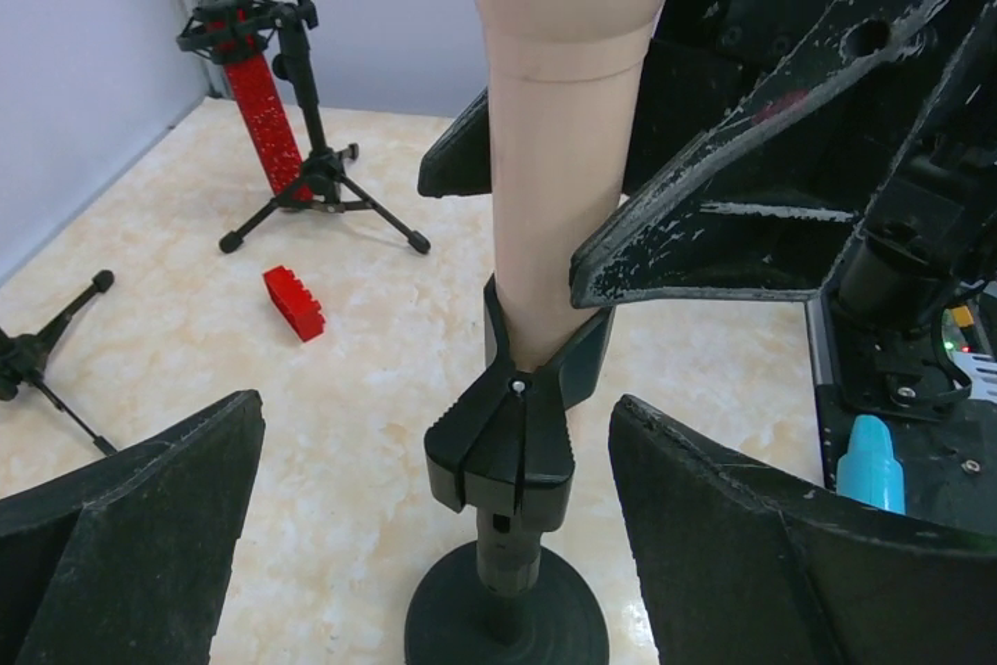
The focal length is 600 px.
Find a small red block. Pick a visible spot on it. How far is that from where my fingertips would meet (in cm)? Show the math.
Where the fingertips would meet: pixel (429, 410), depth ~ 14.9 cm
Small red block: pixel (291, 297), depth ~ 48.3 cm
Forward = object depth - fingertip depth = 48.3 - 14.9 = 33.4 cm
Right of the fingertips ~ -11.1 cm
Down from the fingertips ~ -4.8 cm
Total distance = sqrt(forward**2 + right**2 + down**2) = sqrt(33.4**2 + (-11.1)**2 + (-4.8)**2) = 35.5 cm
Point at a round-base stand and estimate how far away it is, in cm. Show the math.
Location: (474, 626)
Edges: (411, 603), (597, 603)
Apparent size = 597 - 411 = 186 px
Real size ~ 10.3 cm
Distance = focal length * real size / apparent size = 600 * 10.3 / 186 = 33.2 cm
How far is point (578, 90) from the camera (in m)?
0.126
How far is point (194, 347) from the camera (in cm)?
49.7
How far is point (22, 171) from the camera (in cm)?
61.3
